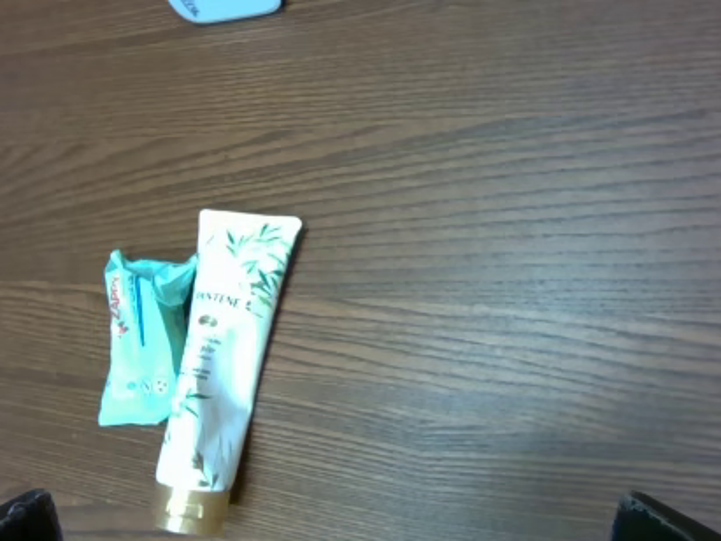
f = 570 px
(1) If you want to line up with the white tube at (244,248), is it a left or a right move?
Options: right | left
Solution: left
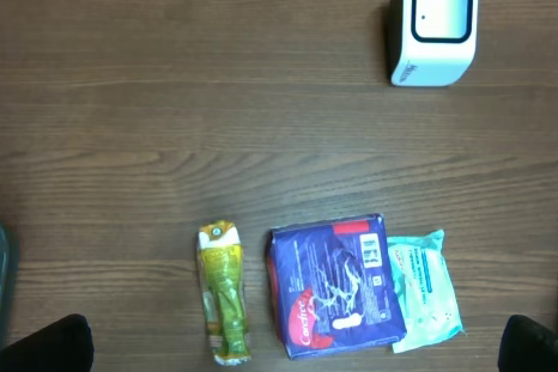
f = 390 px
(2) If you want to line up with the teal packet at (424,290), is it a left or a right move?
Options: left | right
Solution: right
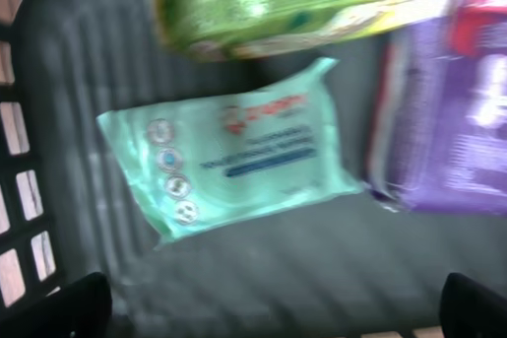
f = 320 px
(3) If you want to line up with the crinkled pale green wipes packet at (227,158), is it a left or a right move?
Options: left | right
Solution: left
